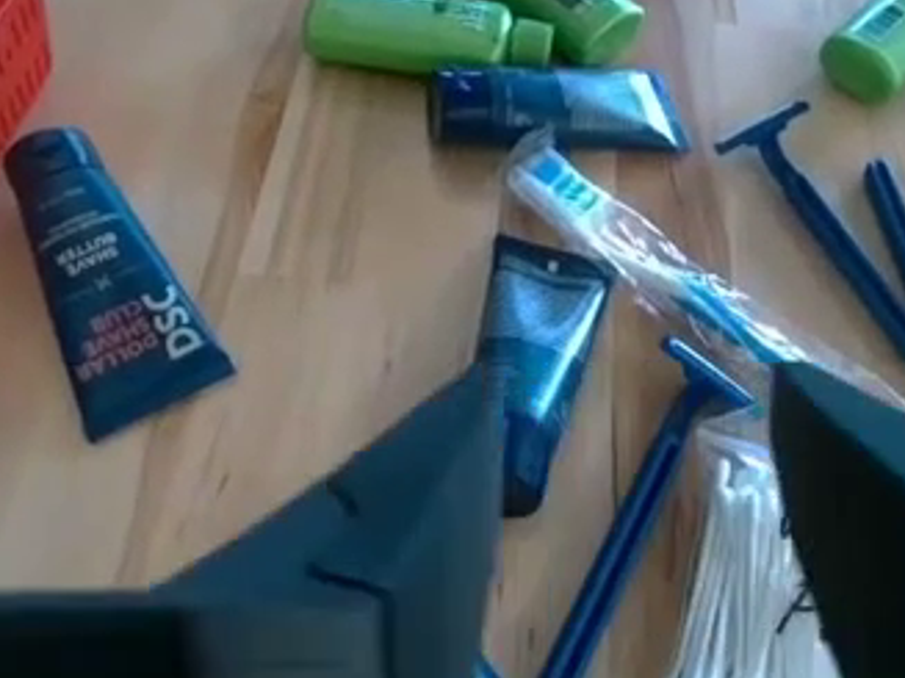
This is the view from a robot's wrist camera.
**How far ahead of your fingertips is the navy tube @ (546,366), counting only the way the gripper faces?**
Estimated 6.1 in.

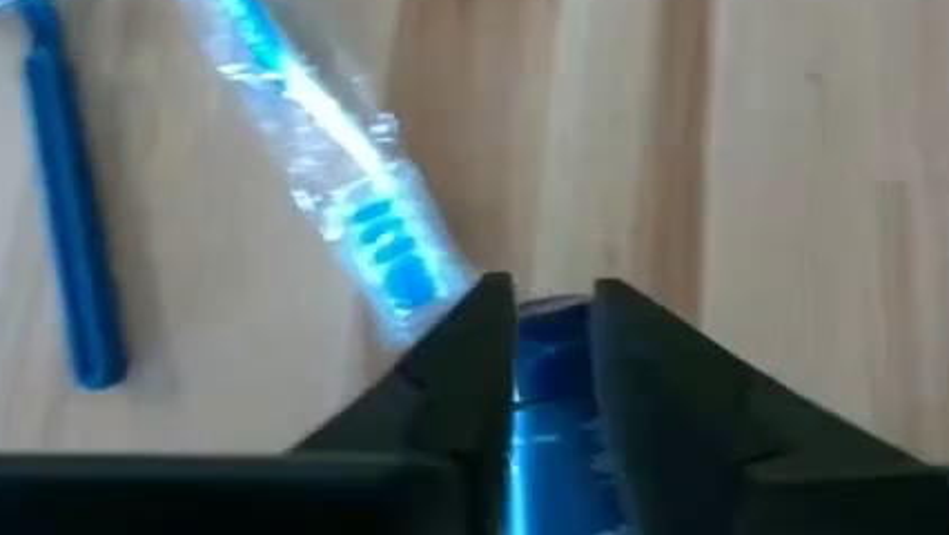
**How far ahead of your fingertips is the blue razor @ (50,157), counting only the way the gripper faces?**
Estimated 2.9 in.

